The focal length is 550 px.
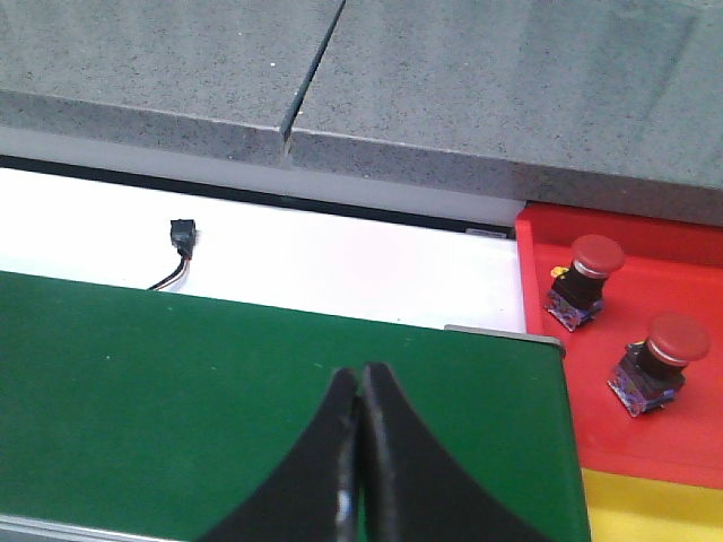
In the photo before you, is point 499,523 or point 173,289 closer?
point 499,523

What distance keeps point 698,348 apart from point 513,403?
0.132 meters

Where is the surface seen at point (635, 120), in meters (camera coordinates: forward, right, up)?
(0.522, 0.258, 0.128)

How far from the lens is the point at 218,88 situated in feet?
1.681

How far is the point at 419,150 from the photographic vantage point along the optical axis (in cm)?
47.2

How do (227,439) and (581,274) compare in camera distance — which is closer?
(227,439)

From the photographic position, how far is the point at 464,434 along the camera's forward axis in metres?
0.321

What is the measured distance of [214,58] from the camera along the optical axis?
1.810 ft

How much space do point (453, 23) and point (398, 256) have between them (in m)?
0.313

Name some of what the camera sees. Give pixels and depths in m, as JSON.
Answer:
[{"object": "red tray", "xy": [597, 359], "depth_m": 0.445}]

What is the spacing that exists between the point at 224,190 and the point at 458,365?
315 mm

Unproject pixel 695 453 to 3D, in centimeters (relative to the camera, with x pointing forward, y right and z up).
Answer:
(39.1, 23.6, -13.6)

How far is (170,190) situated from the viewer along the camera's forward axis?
55.8cm

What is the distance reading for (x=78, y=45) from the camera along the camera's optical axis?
0.553m

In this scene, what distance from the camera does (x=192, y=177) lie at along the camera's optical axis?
0.549 m

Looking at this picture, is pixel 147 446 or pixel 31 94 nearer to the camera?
pixel 147 446

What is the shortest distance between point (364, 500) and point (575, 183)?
430mm

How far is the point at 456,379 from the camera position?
344 millimetres
